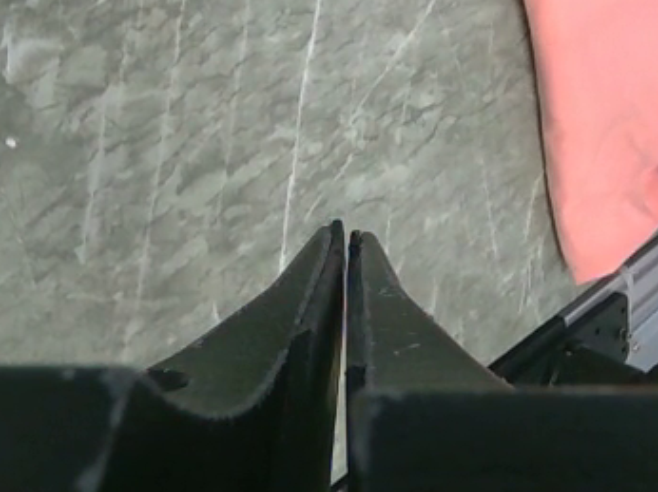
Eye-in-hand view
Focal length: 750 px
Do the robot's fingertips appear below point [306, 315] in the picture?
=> No.
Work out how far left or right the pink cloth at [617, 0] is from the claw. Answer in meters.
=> Right by 0.174 m.
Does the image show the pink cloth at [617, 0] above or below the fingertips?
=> Above.
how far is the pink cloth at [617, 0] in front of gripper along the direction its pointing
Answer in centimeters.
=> Roughly 34.5 cm.
